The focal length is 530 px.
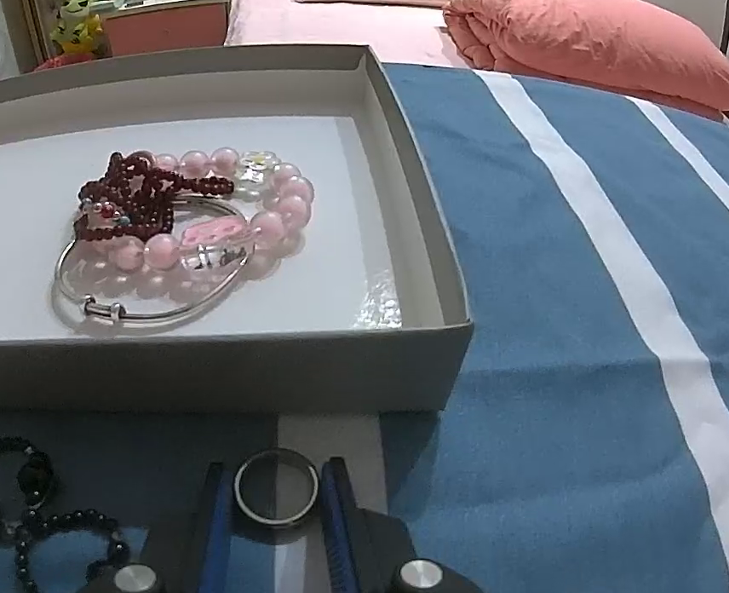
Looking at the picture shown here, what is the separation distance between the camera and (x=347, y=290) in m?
0.173

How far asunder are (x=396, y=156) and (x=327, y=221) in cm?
4.0

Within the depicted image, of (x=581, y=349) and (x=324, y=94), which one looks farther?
(x=324, y=94)

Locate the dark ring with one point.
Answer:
[278, 488]

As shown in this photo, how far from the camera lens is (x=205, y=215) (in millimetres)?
196

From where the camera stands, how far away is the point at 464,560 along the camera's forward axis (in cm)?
11.4

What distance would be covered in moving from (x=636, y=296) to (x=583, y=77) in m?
1.001

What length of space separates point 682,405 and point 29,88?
352 mm

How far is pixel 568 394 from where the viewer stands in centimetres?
15.3

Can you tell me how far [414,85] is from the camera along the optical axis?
0.309 m

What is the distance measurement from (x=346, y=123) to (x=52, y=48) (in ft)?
7.149

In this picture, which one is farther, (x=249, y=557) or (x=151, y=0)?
(x=151, y=0)

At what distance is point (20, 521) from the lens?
4.05 inches

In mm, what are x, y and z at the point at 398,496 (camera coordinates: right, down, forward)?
(10, 50, 125)

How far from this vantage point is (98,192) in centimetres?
18.4

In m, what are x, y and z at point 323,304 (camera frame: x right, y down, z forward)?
(-0.013, 0.003, 0.168)

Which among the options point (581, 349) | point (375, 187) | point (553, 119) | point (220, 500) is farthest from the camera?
point (553, 119)

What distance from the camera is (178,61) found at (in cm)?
25.5
